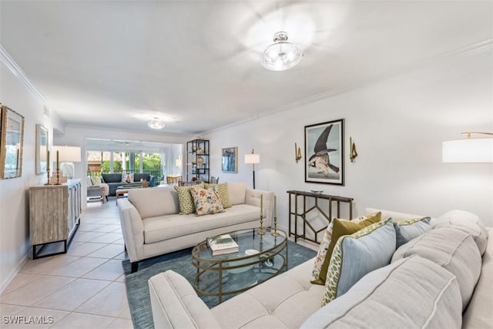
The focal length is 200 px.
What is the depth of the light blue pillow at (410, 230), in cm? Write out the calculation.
Edge pixels: (395, 234), (430, 227)
Real size: about 20.3 cm
Size in the image = sqrt((430 - 395)^2 + (234 - 227)^2) = 36 px
Distance = focal length * real size / size in the image = 200 * 20.3 / 36 = 112.8 cm
